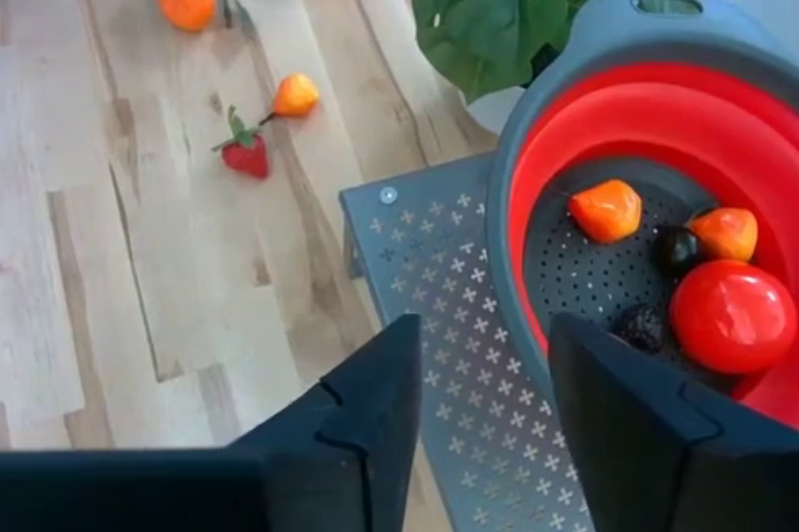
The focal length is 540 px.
Seen from the camera, which direction should I sweep my arm to get from the red round fruit near (734, 314) over to the red strawberry near (244, 150): left or right?
left
Were the photo reflected across its vertical midline, where would the red round fruit near (734, 314) end up, left or right?
left
Would nudging the camera rightward bring the red strawberry near (244, 150) closer to the middle of the view?
no
If you cropped rows off the top of the photo one at a time, which of the red round fruit near (734, 314) or the red strawberry near (244, 150) would disappear first?
the red strawberry
